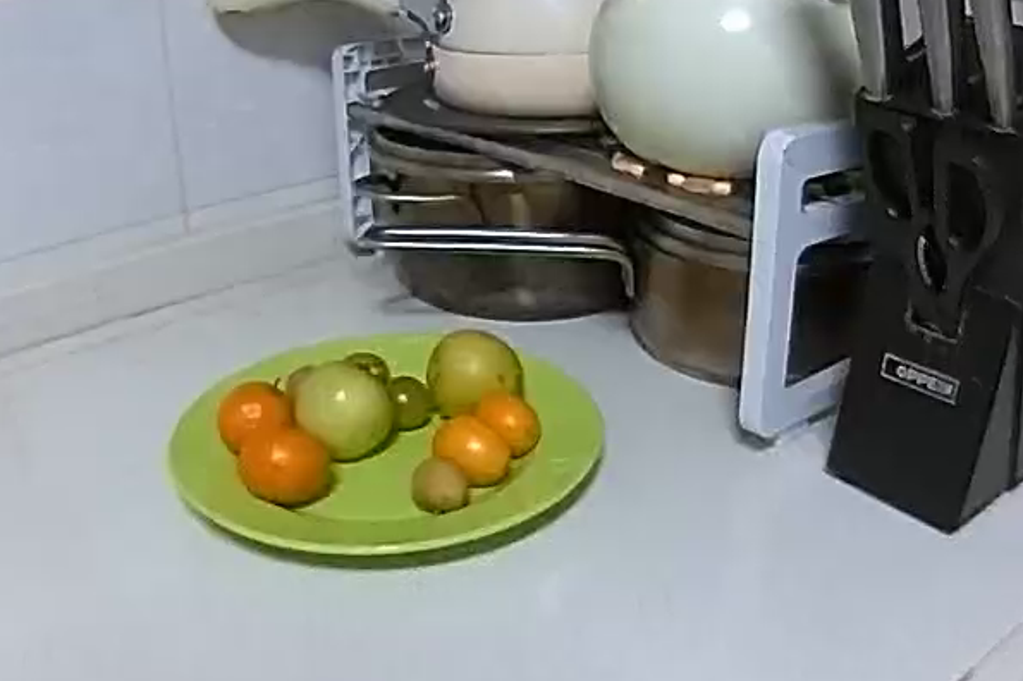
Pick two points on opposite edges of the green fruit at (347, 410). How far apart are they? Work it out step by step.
Physical span: about 5.3 cm
Endpoints: (307, 372), (383, 444)
Span in pixels = sqrt((383 - 307)^2 + (444 - 372)^2) = 105 px
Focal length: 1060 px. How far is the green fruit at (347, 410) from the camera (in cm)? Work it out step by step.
Distance = focal length * physical span / span in pixels = 1060 * 5.3 / 105 = 53.5 cm
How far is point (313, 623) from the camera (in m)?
0.438
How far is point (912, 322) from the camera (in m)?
0.455
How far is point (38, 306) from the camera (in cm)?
69.9
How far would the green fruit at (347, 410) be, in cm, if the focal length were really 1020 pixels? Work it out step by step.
Distance = focal length * physical span / span in pixels = 1020 * 5.3 / 105 = 51.5 cm
